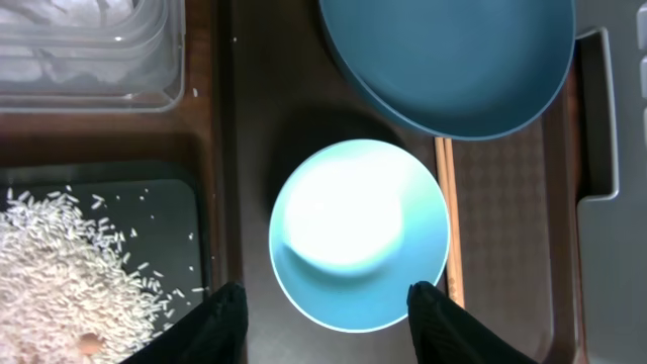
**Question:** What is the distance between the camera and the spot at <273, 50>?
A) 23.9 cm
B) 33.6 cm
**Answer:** A

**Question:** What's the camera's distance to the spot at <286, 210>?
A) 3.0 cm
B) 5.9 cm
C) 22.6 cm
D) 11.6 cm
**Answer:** C

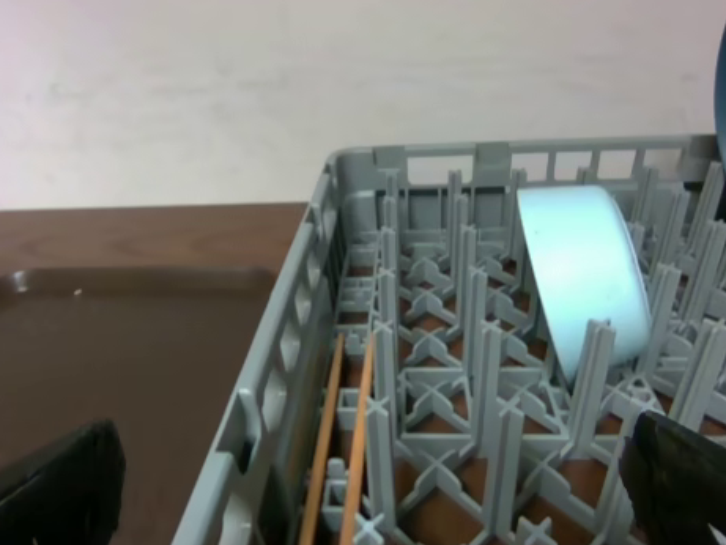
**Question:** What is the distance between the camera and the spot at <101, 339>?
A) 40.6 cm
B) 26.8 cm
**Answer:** A

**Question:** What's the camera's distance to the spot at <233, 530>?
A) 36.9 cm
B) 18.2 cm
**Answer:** B

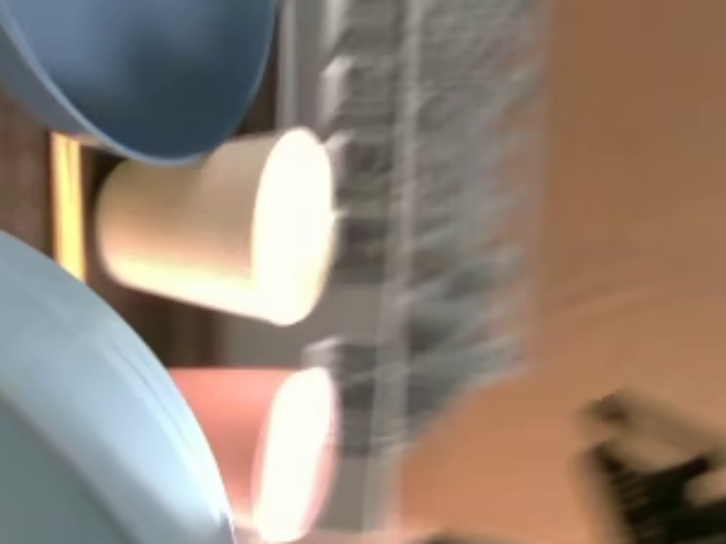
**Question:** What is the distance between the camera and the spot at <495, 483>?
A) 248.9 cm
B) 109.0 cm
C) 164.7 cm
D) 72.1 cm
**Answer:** B

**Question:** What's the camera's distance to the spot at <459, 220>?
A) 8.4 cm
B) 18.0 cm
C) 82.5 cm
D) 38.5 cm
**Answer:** C

